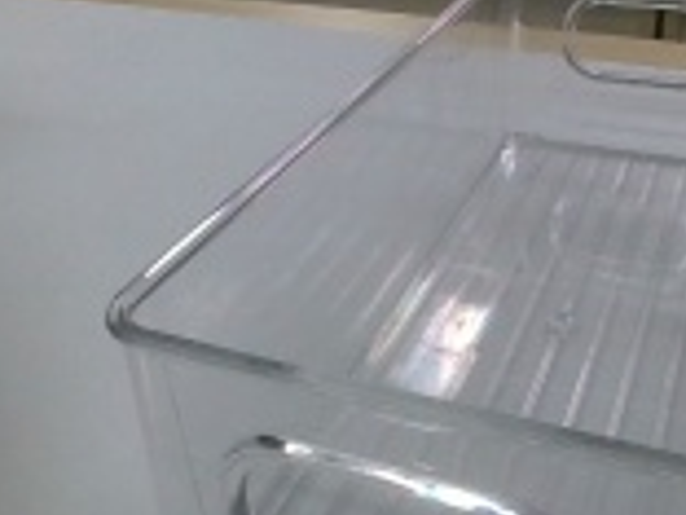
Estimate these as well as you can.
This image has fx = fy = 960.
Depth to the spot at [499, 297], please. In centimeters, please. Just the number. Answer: 28.3
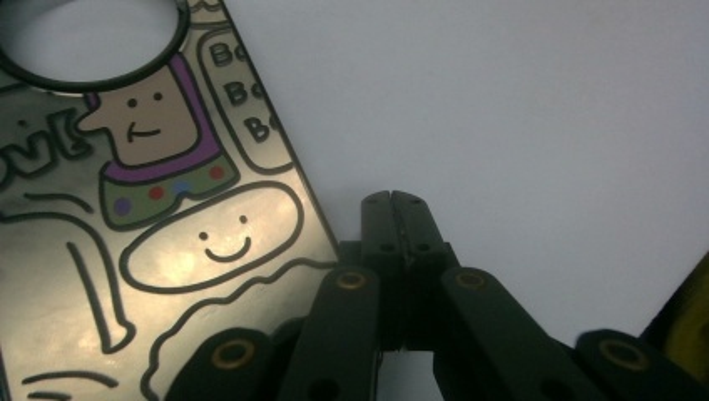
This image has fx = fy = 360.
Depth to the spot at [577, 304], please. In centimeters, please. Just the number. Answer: 12.5
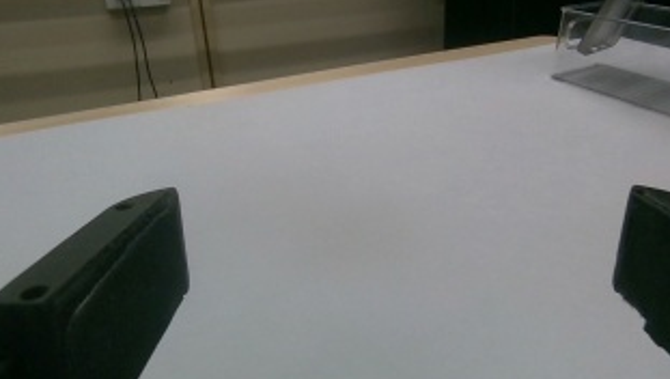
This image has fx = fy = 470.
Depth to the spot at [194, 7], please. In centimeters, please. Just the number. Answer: 142.4
